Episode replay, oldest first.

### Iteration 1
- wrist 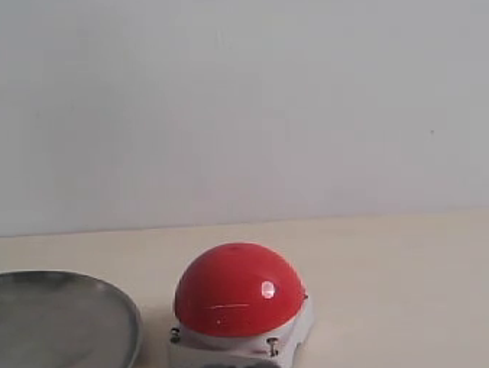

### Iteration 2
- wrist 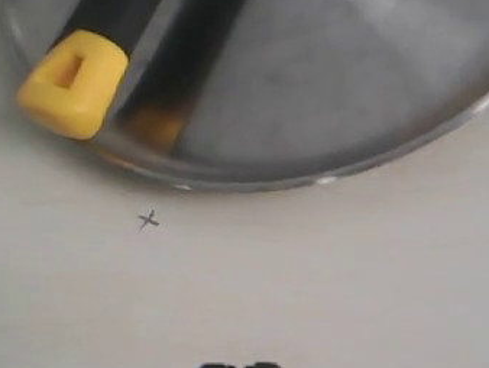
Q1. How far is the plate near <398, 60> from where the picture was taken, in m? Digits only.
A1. 0.273

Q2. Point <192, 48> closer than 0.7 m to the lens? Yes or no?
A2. Yes

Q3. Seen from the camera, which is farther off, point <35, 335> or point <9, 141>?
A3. point <9, 141>

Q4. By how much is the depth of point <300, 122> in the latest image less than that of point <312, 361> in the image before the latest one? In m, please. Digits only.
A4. 0.208

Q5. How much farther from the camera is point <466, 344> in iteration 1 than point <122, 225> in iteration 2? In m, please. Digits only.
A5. 0.203

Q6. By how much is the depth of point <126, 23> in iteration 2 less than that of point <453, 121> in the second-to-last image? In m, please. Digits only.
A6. 0.371

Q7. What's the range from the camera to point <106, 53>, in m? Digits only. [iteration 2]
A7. 0.274

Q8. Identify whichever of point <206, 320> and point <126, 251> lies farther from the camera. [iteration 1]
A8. point <126, 251>

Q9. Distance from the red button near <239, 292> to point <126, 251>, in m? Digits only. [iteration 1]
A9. 0.251

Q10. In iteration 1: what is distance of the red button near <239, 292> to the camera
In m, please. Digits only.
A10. 0.462

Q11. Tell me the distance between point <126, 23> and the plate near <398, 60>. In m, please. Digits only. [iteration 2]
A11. 0.105

